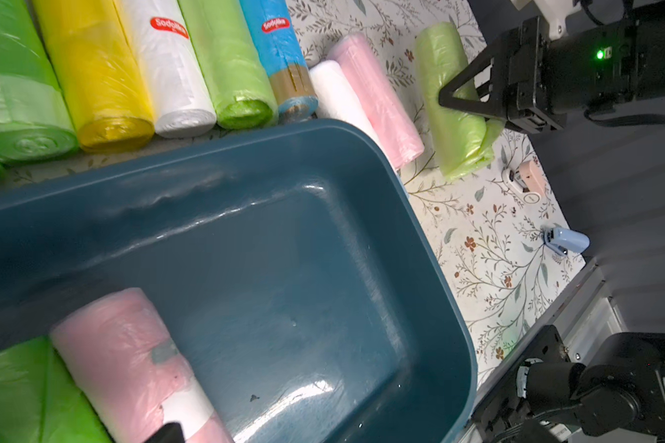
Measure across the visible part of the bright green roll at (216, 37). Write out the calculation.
True size ~ 4.6 cm
Opposite edges: (193, 45), (247, 28)
Apparent size = sqrt((247 - 193)**2 + (45 - 28)**2) = 57 px
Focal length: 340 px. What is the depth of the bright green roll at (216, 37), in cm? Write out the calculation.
Depth = focal length * true size / apparent size = 340 * 4.6 / 57 = 27.4 cm
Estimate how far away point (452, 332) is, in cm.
28.9
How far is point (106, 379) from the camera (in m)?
0.171
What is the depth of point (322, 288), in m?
0.300
